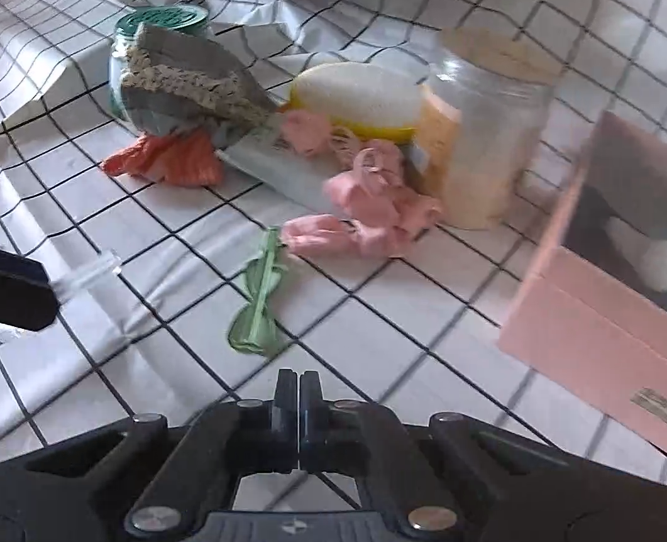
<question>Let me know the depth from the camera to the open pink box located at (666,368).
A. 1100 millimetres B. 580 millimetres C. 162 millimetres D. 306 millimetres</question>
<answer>C</answer>
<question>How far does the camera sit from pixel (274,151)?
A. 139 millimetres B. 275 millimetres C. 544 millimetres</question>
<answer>B</answer>
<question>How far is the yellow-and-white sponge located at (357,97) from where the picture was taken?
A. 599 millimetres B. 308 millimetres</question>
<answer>B</answer>
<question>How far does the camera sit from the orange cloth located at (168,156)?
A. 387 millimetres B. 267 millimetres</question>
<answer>B</answer>
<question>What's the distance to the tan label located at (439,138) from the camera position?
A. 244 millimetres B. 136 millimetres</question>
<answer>A</answer>
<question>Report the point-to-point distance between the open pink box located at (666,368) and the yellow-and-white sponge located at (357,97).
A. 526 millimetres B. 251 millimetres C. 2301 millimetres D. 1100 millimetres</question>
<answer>B</answer>
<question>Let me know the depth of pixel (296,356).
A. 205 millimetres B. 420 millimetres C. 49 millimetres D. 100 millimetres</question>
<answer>A</answer>
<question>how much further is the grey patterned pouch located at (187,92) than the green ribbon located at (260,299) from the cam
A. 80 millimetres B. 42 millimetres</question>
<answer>B</answer>
